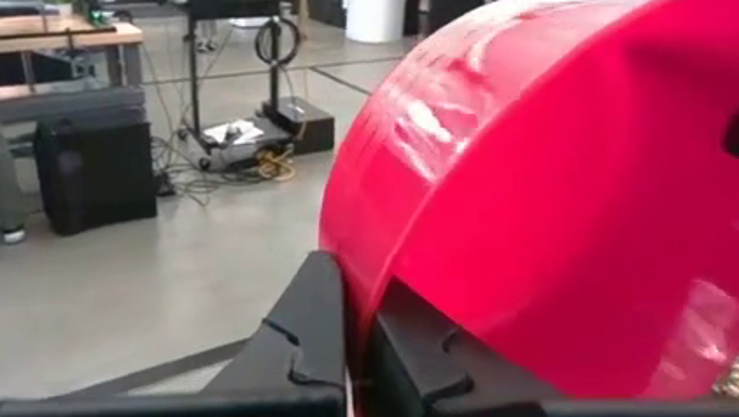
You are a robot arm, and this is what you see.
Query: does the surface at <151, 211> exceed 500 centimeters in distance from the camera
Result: No
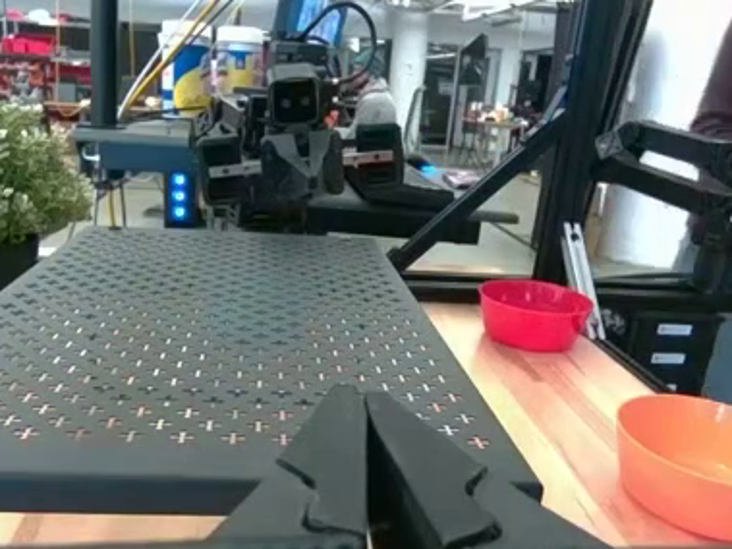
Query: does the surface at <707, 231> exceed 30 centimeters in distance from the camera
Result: Yes
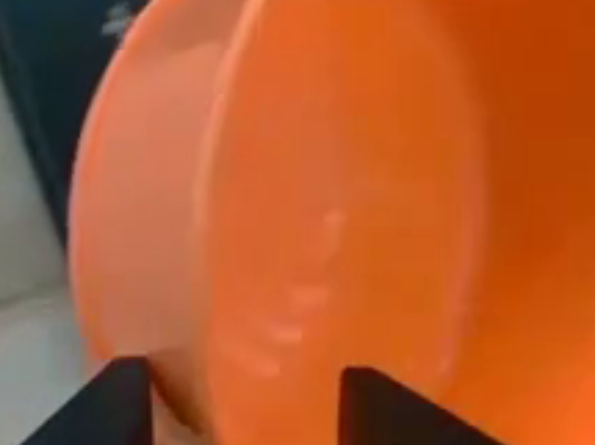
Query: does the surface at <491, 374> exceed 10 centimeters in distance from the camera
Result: Yes
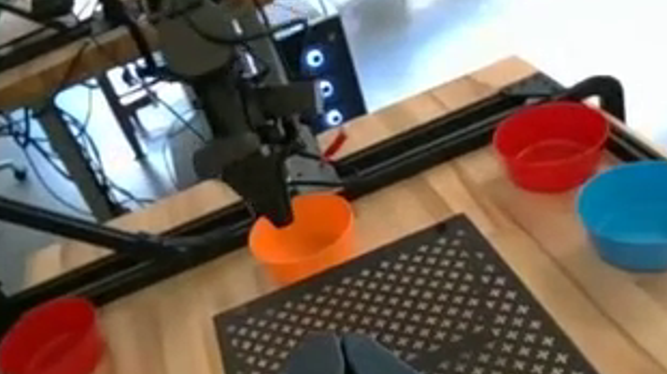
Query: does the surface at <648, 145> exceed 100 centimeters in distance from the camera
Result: No
